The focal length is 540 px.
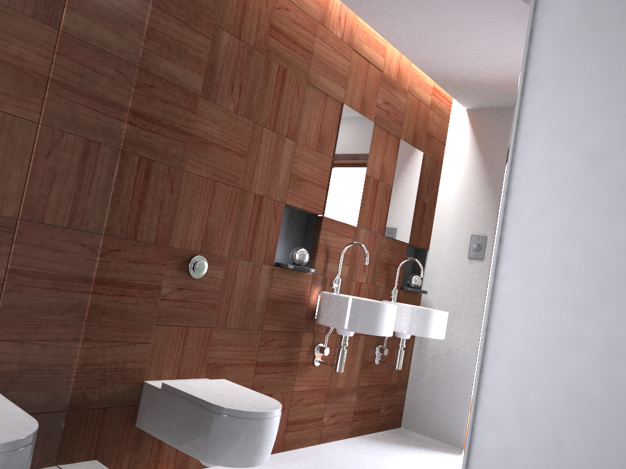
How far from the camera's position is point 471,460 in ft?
3.41

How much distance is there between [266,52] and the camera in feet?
5.18

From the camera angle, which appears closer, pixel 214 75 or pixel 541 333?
pixel 541 333

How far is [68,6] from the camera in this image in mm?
1800

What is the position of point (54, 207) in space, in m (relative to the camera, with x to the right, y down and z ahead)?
(-0.87, -0.09, 1.82)

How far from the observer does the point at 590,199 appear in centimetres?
98

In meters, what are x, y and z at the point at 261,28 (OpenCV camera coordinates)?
(-0.15, -0.61, 1.61)

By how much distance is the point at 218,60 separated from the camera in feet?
5.62

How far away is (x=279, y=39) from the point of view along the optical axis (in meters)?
1.55

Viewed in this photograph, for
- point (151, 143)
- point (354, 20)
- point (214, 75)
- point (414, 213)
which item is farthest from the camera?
point (151, 143)

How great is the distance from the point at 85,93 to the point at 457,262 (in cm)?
143

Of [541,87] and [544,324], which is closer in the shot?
[544,324]

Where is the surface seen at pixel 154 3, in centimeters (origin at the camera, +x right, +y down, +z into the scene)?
(-59, -86, 202)

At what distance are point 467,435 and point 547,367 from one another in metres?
0.20

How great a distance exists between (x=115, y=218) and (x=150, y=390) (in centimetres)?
64

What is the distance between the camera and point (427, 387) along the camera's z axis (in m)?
1.10

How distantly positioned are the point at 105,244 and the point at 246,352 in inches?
32.2

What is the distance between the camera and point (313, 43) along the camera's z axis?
1.46 meters

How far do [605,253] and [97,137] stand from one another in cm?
164

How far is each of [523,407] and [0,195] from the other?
5.23 feet

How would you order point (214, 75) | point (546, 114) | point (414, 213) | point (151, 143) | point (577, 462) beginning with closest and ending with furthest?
point (577, 462), point (546, 114), point (414, 213), point (214, 75), point (151, 143)

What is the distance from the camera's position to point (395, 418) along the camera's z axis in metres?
1.13

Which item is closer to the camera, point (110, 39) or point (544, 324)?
point (544, 324)
